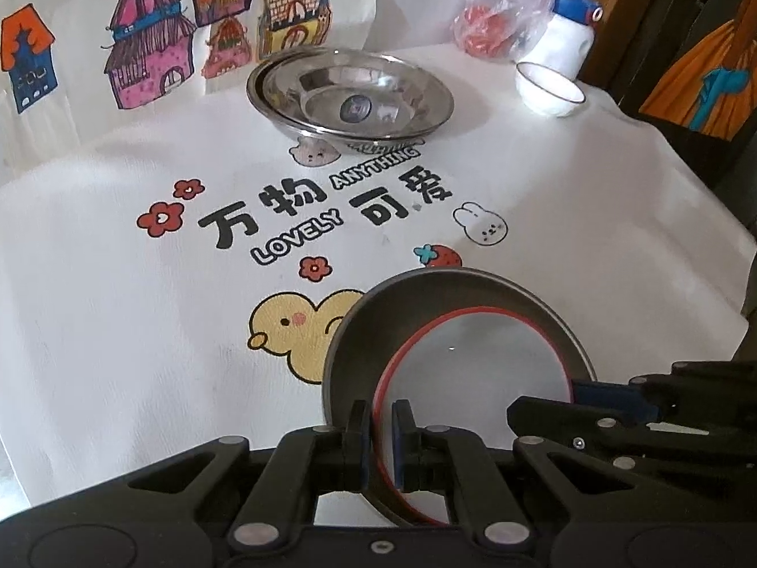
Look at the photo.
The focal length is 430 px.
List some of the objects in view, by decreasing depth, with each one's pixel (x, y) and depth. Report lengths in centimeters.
white bowl: [546, 91]; 38.7 cm
stainless steel bowl: [365, 102]; 34.3 cm
colorful house drawing poster: [231, 50]; 30.8 cm

